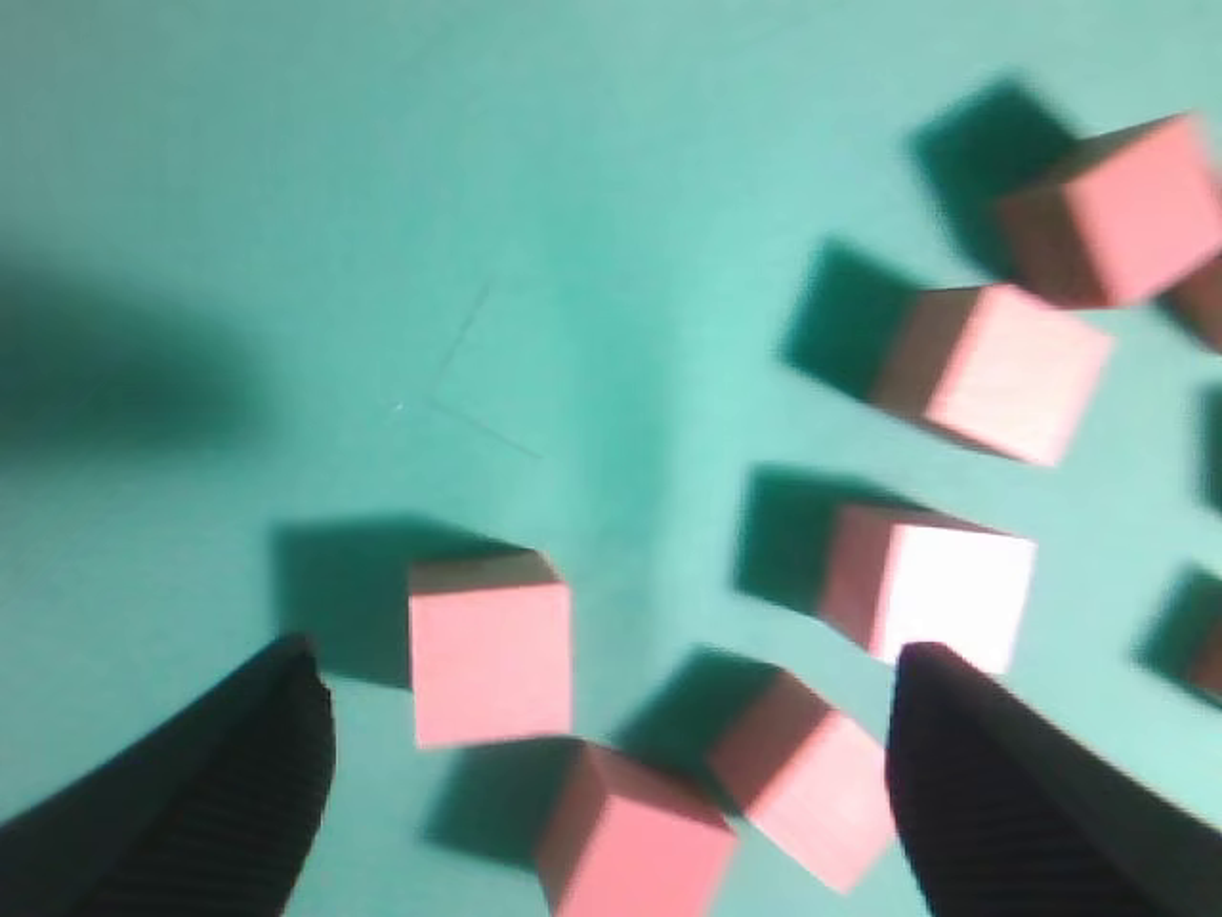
Does the pink cube @ (489, 616) measure wider than 1.6 centimeters across?
yes
